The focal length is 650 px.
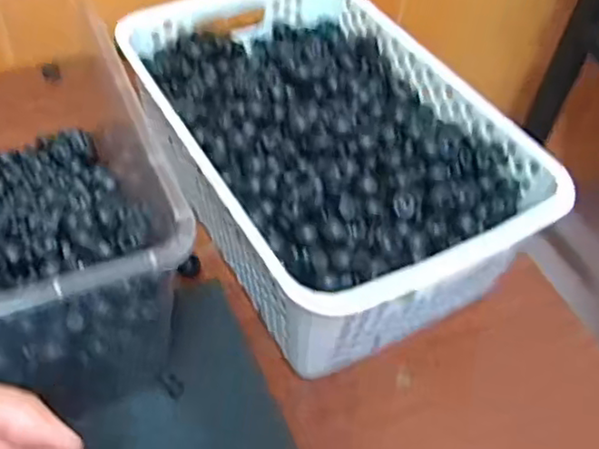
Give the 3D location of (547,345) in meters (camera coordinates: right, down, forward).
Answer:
(0.175, 0.085, 0.473)

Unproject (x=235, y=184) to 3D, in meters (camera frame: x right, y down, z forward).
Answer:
(-0.042, -0.026, 0.425)

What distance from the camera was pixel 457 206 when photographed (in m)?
0.419

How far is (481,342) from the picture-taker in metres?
0.472

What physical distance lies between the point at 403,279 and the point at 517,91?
2.195ft

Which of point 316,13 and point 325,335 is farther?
point 316,13

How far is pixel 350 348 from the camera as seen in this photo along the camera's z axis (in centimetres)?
41.3

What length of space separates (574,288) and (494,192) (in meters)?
0.811

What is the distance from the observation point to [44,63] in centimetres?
62.2

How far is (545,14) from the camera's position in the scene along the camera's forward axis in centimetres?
85.8

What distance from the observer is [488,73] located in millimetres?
925

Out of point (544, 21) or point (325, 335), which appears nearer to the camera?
point (325, 335)

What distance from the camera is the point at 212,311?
46.6 centimetres

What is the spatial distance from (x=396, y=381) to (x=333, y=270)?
0.112 metres

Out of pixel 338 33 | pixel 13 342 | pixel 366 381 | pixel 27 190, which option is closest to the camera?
pixel 13 342

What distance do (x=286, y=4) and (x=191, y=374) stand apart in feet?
1.059

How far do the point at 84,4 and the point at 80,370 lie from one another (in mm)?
379

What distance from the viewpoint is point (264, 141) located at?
1.446ft

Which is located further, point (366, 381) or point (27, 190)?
point (27, 190)

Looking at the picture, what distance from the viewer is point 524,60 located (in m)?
0.906

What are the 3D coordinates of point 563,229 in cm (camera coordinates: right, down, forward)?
(49.2, 0.8, 124.1)

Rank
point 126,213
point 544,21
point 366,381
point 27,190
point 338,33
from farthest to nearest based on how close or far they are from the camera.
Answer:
point 544,21, point 338,33, point 27,190, point 366,381, point 126,213

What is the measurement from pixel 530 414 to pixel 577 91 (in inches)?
37.59
